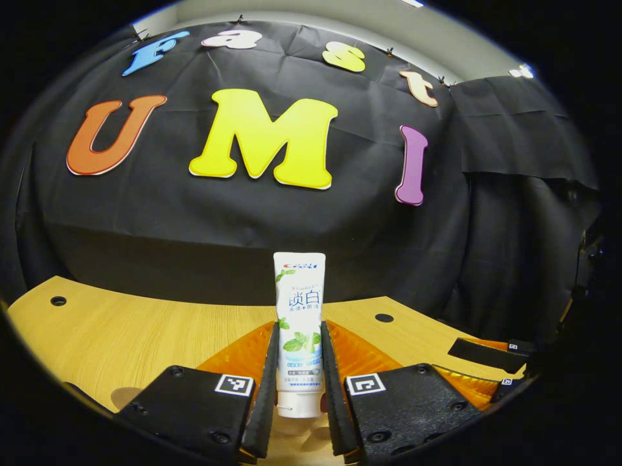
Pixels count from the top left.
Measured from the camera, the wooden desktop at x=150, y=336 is 23.4cm away.
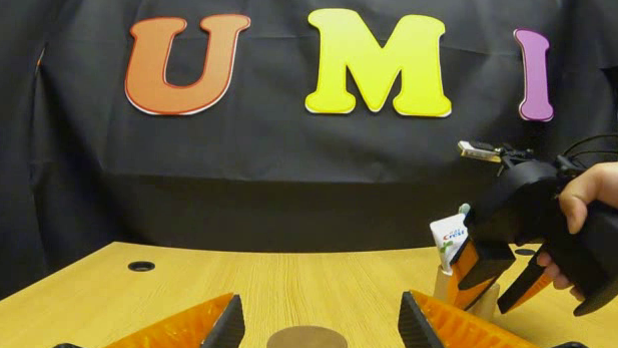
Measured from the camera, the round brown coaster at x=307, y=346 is 30.2cm away.
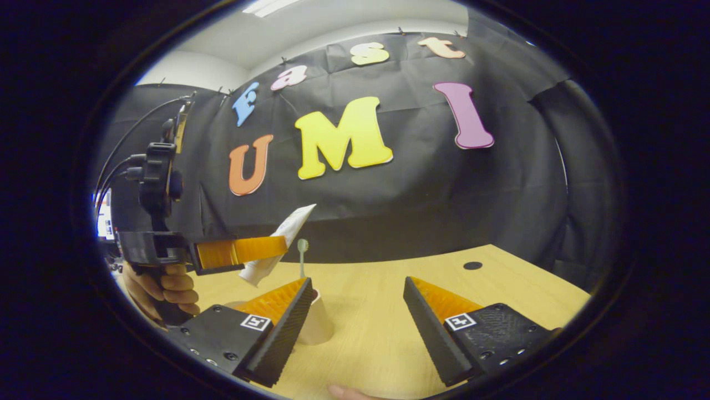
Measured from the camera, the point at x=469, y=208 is 46.0cm away.
